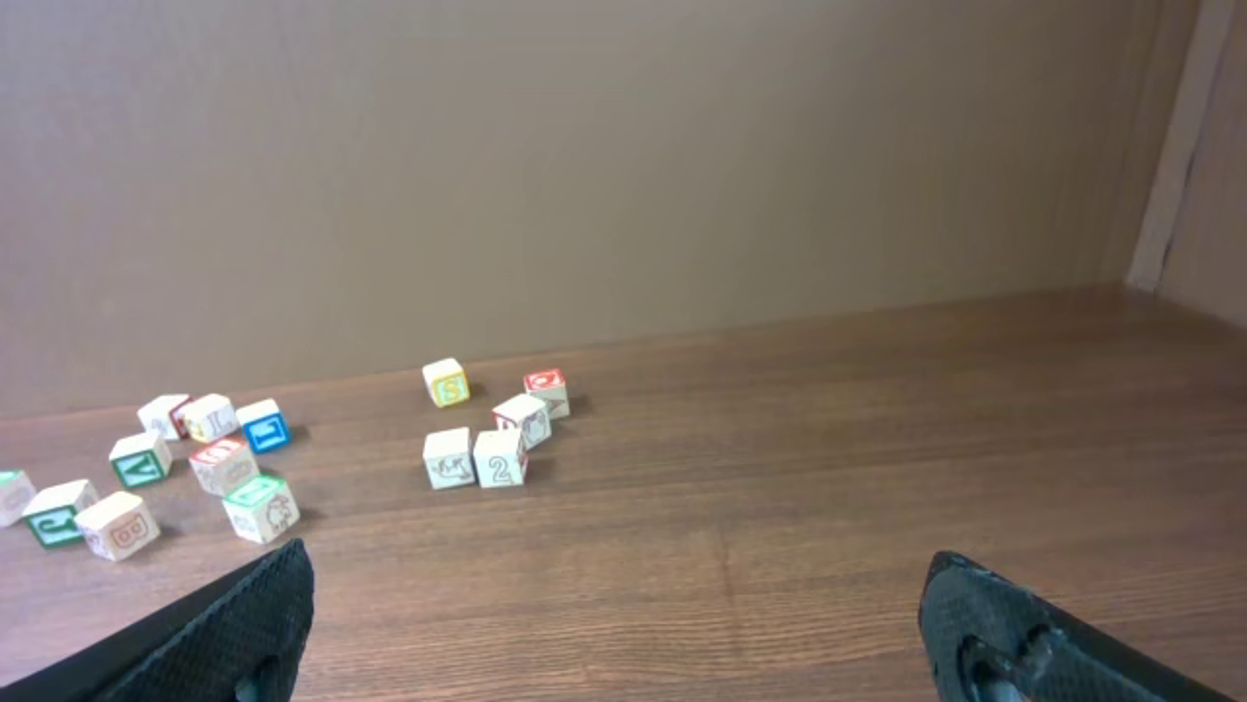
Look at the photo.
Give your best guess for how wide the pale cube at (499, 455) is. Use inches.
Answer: 1.4
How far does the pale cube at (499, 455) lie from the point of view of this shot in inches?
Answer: 17.1
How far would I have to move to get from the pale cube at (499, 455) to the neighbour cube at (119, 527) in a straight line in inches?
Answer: 9.9
